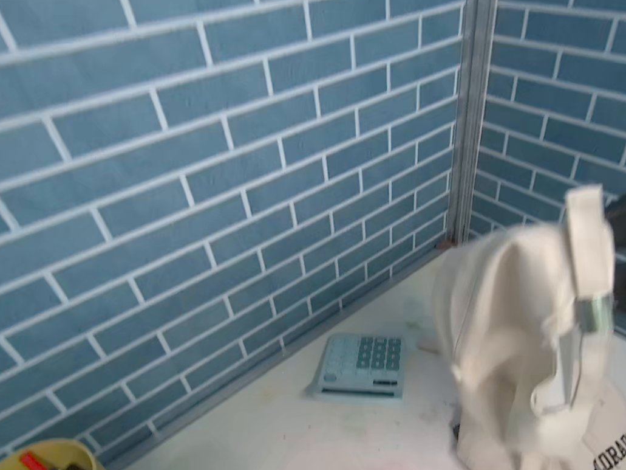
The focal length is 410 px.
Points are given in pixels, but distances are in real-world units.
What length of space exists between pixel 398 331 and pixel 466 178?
0.32m

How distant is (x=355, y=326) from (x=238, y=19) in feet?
1.37

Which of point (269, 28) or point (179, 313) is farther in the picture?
point (179, 313)

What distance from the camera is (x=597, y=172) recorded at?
0.57 meters

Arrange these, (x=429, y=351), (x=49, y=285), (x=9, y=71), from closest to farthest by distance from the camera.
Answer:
(x=9, y=71) < (x=49, y=285) < (x=429, y=351)

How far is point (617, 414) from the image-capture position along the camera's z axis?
387mm

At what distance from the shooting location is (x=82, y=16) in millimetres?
396

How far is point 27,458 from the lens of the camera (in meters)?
0.40

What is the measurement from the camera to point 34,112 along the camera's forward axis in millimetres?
396

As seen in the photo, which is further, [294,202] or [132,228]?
[294,202]

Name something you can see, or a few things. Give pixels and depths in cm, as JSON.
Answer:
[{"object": "buckle", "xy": [598, 310], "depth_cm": 18.4}]

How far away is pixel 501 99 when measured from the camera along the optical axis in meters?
0.67

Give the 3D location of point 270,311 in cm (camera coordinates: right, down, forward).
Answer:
(-6.3, 11.6, 64.0)

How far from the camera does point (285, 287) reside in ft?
2.10

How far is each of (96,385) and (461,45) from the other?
0.69 metres

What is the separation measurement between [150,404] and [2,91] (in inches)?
14.44

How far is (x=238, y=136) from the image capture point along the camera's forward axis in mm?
511

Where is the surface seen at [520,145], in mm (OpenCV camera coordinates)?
(347, -137, 664)
